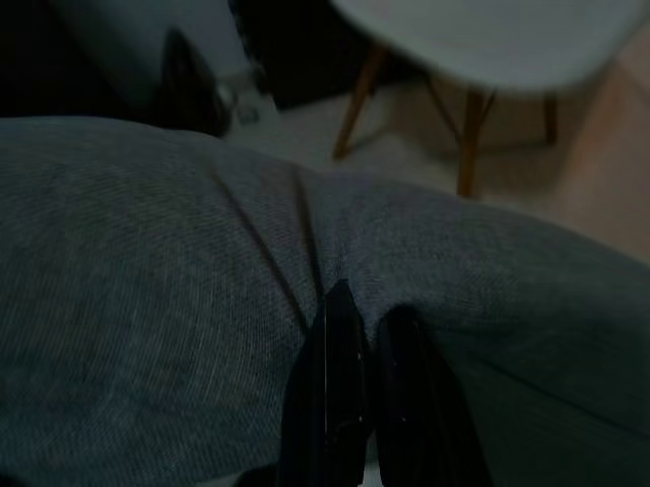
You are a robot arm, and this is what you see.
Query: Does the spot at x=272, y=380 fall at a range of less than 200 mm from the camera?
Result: yes
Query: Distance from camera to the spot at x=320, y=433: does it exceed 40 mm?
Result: yes
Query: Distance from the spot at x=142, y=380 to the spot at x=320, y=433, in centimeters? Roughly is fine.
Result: 4
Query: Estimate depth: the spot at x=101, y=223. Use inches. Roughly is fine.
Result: 4
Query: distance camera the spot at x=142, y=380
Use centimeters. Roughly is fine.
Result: 8
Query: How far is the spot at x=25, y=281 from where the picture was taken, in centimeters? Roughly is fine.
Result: 9
